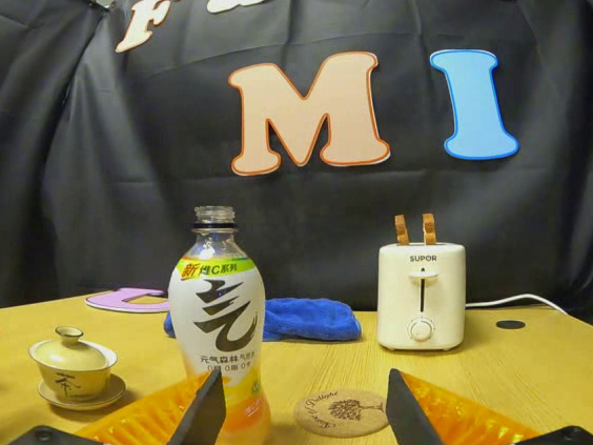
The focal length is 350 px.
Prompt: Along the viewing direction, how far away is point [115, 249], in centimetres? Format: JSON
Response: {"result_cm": 98.0}

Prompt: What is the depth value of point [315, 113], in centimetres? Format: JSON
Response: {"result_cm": 81.7}

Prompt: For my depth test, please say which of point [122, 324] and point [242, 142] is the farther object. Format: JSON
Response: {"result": "point [242, 142]"}

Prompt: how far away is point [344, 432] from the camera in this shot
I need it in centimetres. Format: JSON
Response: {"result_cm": 23.4}

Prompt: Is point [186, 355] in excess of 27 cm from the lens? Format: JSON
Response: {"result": false}

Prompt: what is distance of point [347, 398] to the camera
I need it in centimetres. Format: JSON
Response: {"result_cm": 30.5}

